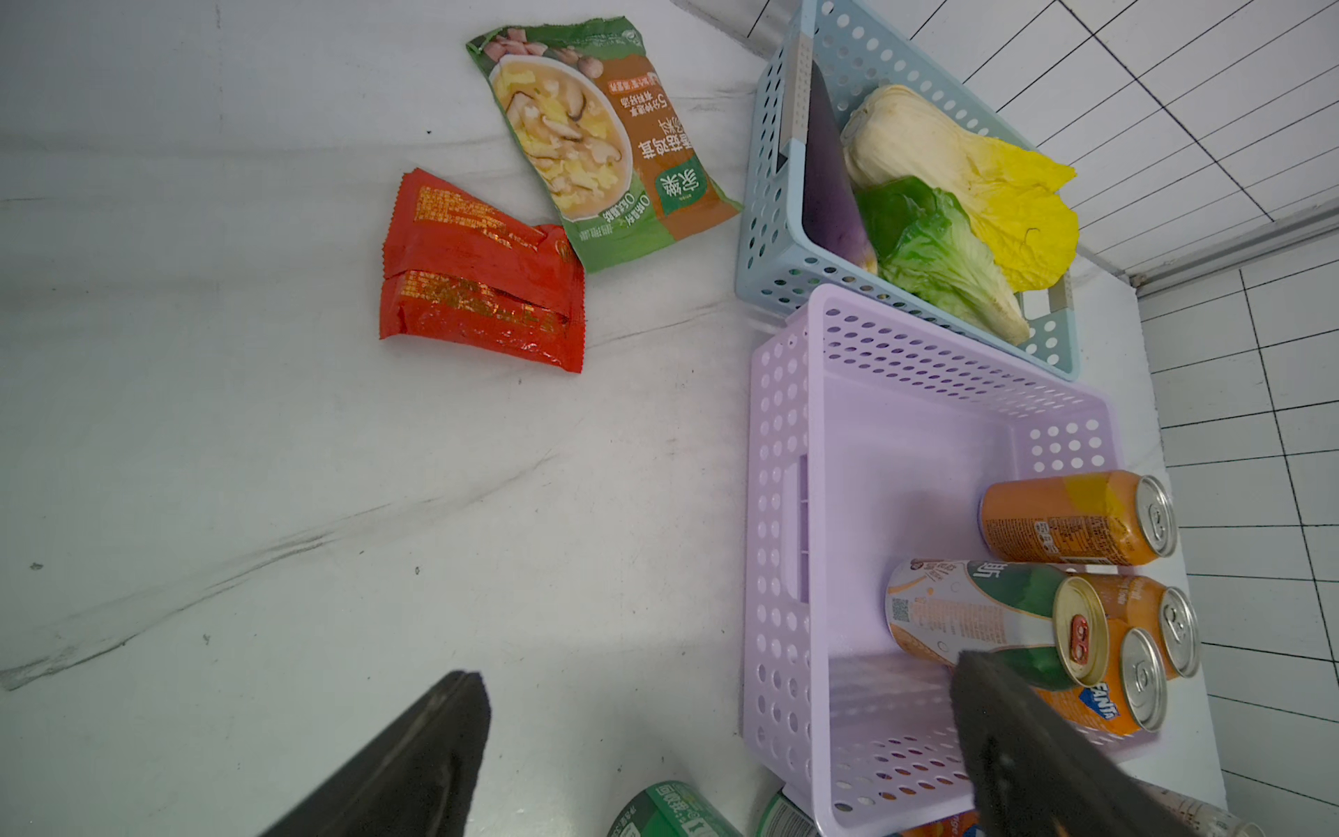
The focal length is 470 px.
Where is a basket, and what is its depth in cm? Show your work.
Location: (780, 508)
Endpoints: (784, 787), (964, 339)
Size in pixels = √((964 − 784)² + (787 − 339)²) = 483 px
Real size ≈ 27.4 cm
Depth = focal length × real size / size in pixels = 470 × 27.4 / 483 = 26.7 cm
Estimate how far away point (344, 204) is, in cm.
23.2
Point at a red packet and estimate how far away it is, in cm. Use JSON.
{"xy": [482, 280], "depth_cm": 23.5}
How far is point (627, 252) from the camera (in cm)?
28.7
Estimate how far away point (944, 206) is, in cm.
31.7
